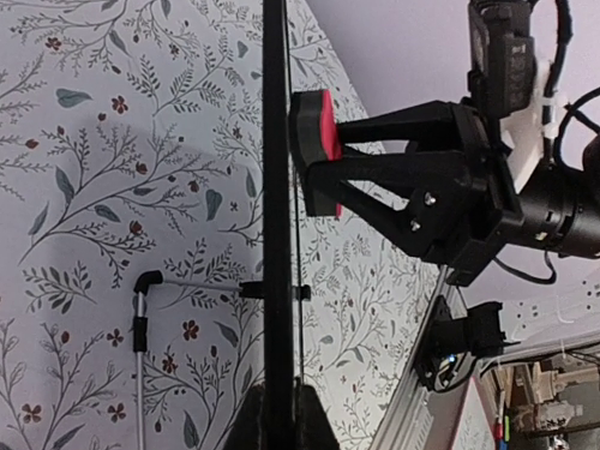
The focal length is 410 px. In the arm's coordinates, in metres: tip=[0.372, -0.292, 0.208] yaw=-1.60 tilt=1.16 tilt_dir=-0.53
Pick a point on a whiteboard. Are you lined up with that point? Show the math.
Whiteboard: pixel (275, 31)
Where the gripper would land if lowered straight down: (44, 377)
Error right in the picture ≈ -0.026 m (as if seen from straight overhead; perspective puts the point's pixel right of the landing spot)
Error up in the picture ≈ 0.091 m
Picture right, in the arm's axes = (cos(yaw), sin(yaw)) = (cos(-1.60), sin(-1.60)) = (-0.029, -1.000)
Picture up, in the arm's axes = (-sin(yaw), cos(yaw)) = (1.000, -0.029)
Move = error right * picture right + error up * picture up = -0.026 * (-0.029, -1.000) + 0.091 * (1.000, -0.029) = (0.092, 0.023) m
New position = tip + move = (0.372, -0.292) + (0.092, 0.023) = (0.464, -0.269) m
Distance to move = sqrt(0.092^2 + 0.023^2) = 0.095 m
Lined up (within 0.02 m)? 0.095 >= 0.02, so no
